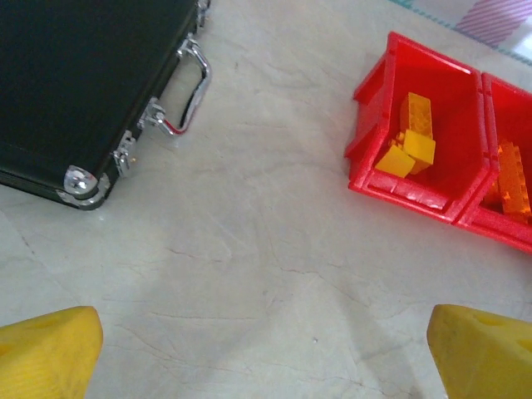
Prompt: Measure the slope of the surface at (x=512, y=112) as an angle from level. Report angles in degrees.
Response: 87

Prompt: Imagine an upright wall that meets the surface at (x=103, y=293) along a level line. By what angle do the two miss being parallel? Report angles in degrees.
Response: 90

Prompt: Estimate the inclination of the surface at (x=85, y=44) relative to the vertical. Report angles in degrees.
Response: 90

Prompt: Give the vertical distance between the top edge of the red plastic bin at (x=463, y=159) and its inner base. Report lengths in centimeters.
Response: 7.5

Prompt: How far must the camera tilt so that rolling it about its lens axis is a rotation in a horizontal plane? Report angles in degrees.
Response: 28

